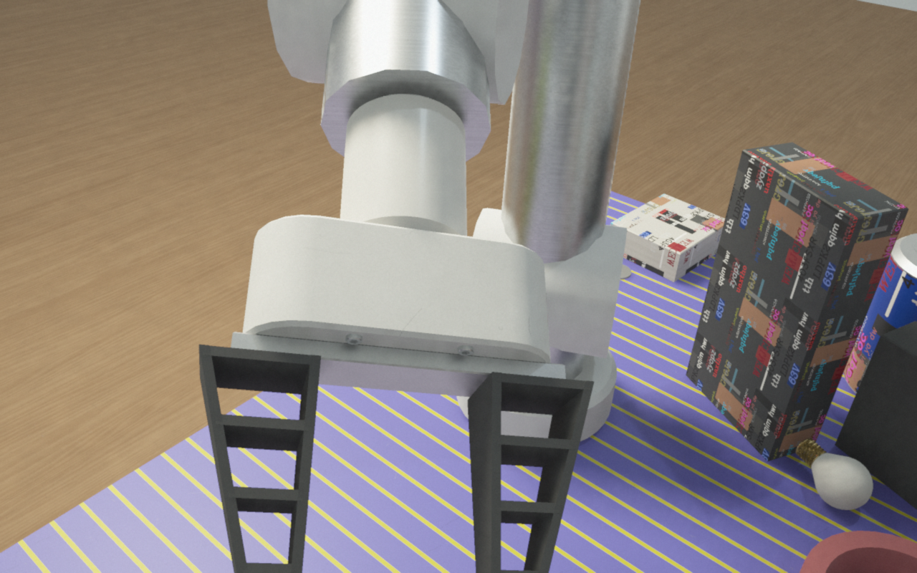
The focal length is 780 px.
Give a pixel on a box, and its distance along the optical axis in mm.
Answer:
(670, 236), 671 mm

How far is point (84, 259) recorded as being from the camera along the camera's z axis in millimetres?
1981

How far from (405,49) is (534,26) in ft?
0.518

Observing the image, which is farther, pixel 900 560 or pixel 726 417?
pixel 726 417

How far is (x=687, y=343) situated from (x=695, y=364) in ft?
0.159

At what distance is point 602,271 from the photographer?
0.443 m

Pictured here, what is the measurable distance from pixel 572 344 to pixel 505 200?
9.4 centimetres

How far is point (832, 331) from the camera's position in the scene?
1.458ft

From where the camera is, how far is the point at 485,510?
229 millimetres

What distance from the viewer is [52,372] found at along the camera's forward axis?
1.625 meters

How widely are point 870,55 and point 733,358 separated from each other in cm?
369.3

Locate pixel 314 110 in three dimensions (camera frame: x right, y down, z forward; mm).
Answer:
(-524, -638, 2843)

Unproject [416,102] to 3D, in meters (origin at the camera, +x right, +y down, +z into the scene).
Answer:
(-0.014, -0.063, 0.267)

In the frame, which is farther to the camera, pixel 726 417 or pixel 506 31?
pixel 726 417

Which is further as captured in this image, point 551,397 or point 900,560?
point 900,560

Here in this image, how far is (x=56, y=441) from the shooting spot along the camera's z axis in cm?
146.4

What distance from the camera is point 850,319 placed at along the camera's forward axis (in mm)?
445

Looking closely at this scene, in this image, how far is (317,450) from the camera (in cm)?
49.4
